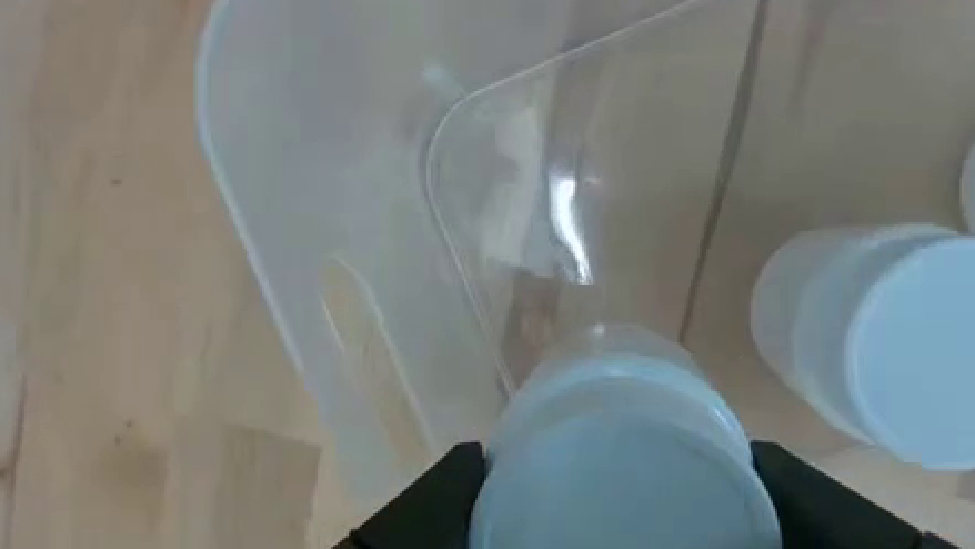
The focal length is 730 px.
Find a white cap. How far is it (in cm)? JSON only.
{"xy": [962, 350], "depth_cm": 10.9}
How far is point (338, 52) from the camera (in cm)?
18.3
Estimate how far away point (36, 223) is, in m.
0.20
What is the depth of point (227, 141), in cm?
18.9
